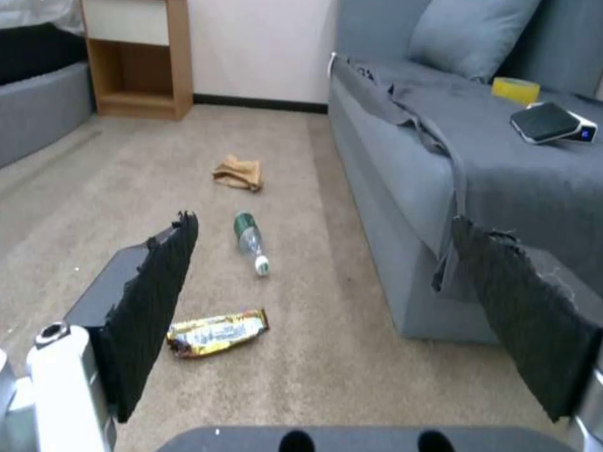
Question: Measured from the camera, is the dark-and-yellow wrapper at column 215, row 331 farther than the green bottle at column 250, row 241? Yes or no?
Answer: no

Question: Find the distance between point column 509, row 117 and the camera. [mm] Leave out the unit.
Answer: 704

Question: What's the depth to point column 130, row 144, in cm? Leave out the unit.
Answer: 130.7

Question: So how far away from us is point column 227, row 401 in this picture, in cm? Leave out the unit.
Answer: 51.9

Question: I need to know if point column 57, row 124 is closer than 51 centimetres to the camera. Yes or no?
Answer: no

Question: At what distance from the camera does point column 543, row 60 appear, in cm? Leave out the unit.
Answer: 107.6

